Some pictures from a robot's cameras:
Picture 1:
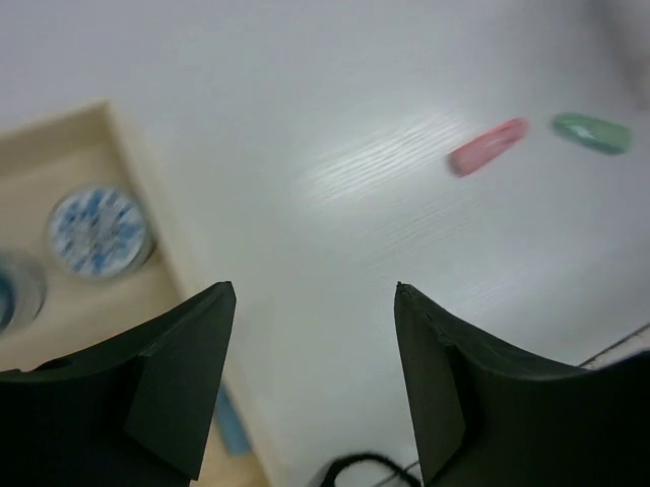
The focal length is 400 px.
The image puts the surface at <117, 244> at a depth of 267 mm.
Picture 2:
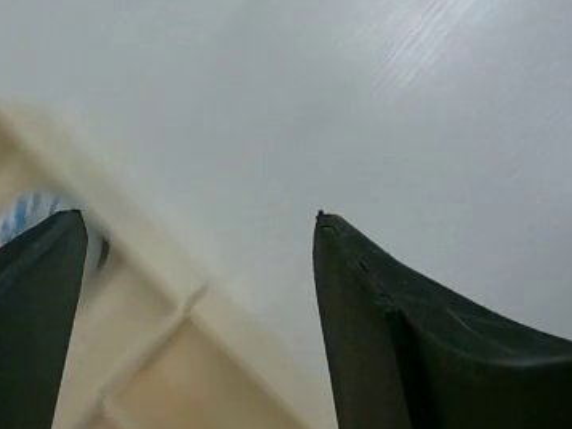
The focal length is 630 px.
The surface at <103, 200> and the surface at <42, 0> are 155 mm apart.
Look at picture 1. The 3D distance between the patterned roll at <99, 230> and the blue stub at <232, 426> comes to 192 mm.
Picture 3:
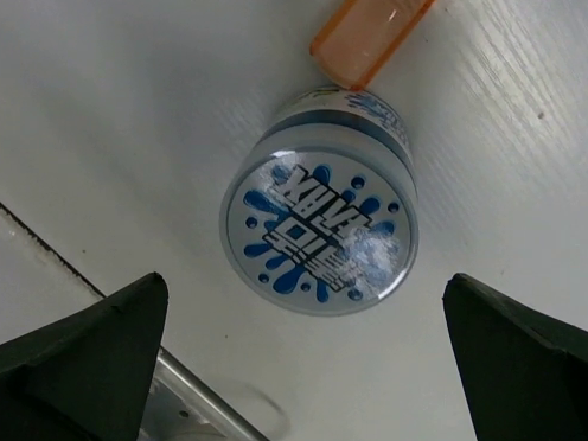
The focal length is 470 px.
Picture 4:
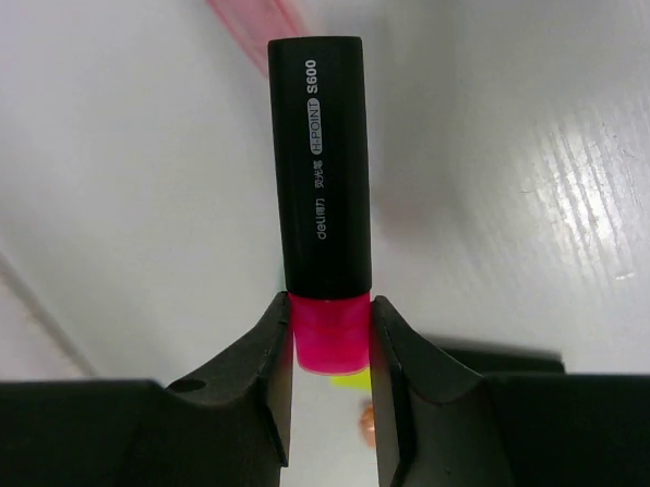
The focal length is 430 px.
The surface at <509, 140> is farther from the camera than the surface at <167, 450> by 106 mm.
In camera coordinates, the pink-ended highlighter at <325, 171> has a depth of 114 mm.
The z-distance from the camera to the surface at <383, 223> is 179 mm.
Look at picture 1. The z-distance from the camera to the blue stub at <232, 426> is 335 mm.
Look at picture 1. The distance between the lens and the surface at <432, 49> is 383 mm.
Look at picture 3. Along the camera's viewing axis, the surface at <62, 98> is 215 mm out.
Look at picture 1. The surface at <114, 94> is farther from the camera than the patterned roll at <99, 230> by 69 mm.
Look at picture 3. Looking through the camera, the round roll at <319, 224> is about 144 mm away.
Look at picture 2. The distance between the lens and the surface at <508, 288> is 400 mm.
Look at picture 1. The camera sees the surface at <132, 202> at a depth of 269 mm.
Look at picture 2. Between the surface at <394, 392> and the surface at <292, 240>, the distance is 322 mm.
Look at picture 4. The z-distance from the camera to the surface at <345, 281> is 128 mm.
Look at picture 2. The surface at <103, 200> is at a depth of 375 mm.
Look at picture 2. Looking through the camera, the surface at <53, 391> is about 129 mm away.
